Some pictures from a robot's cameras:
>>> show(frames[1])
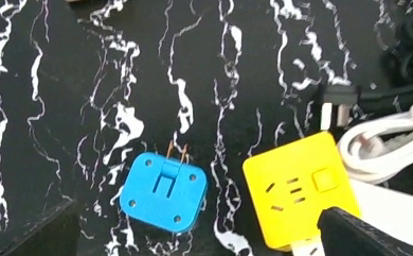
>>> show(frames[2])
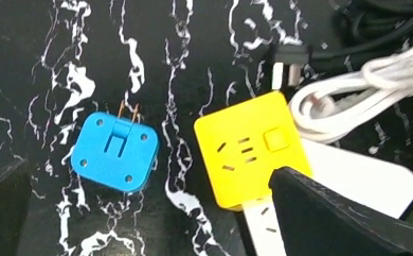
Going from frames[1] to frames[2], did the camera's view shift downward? yes
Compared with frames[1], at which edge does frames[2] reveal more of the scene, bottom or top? bottom
